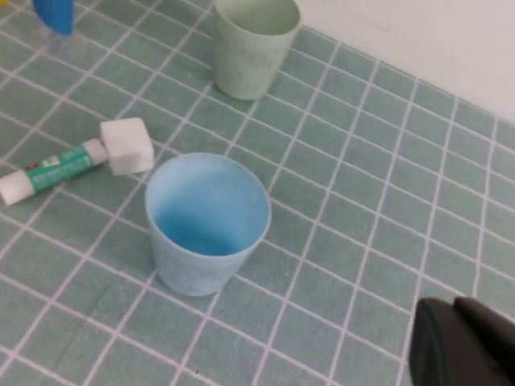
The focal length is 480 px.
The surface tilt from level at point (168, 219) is 80°.
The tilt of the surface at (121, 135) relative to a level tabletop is 6°.
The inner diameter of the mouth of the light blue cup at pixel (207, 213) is 7.4 cm.
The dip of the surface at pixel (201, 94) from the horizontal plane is 0°.
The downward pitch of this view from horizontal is 52°.
